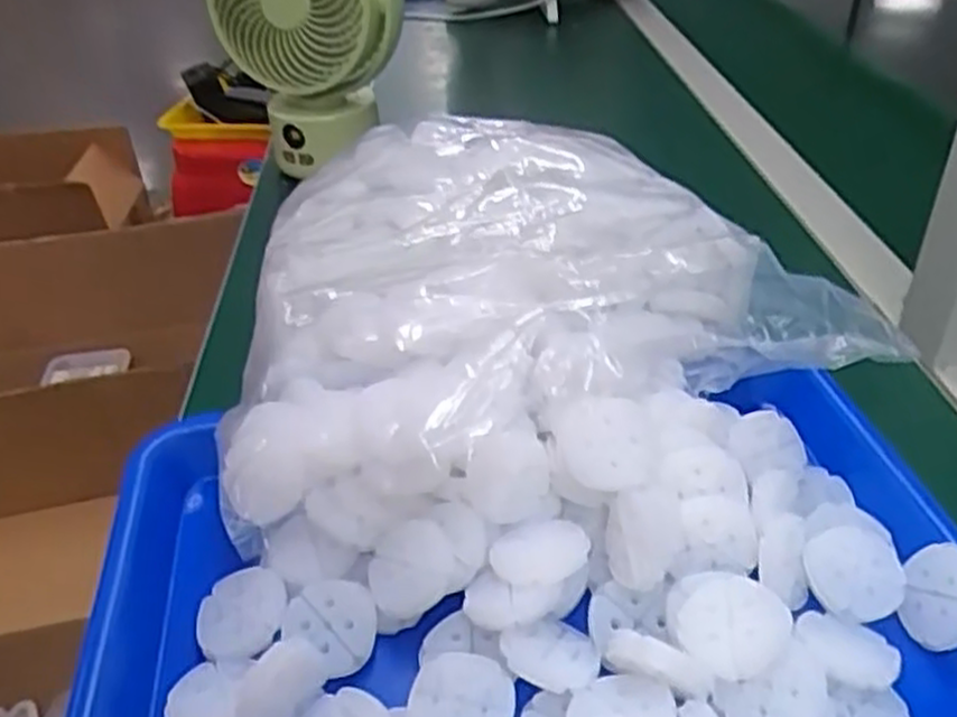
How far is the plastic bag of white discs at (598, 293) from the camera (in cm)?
45.1
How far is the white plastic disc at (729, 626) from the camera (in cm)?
29.4
